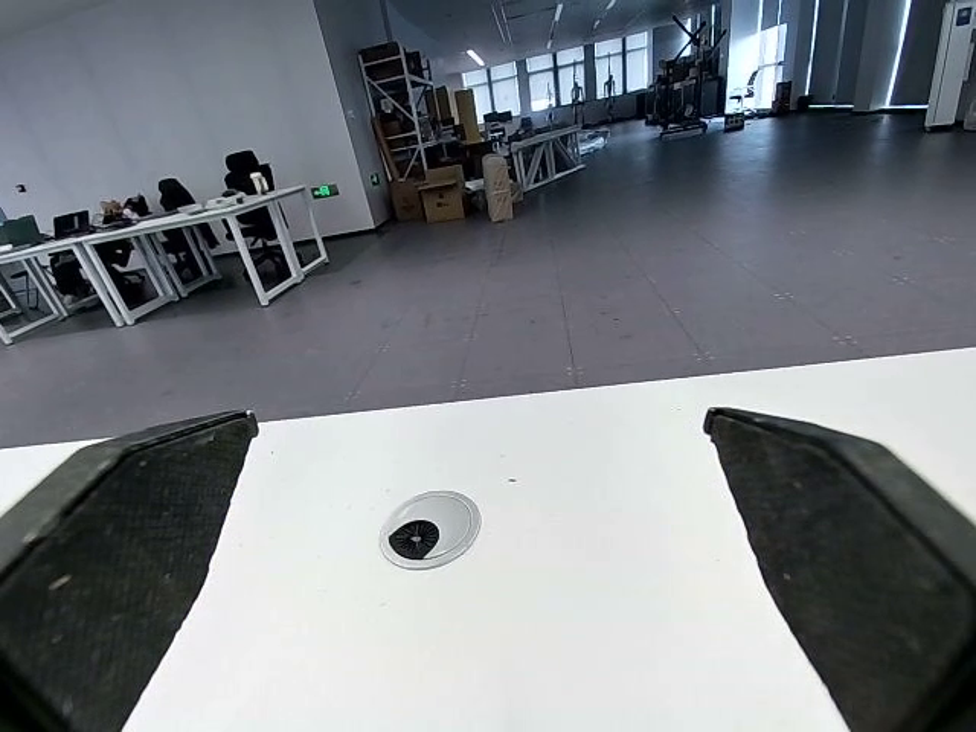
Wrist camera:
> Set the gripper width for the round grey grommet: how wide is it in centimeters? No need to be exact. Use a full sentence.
The span of the round grey grommet from edge to edge is 6 centimeters.
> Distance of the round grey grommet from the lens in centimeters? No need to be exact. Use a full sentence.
The photo places the round grey grommet at a depth of 28 centimeters.
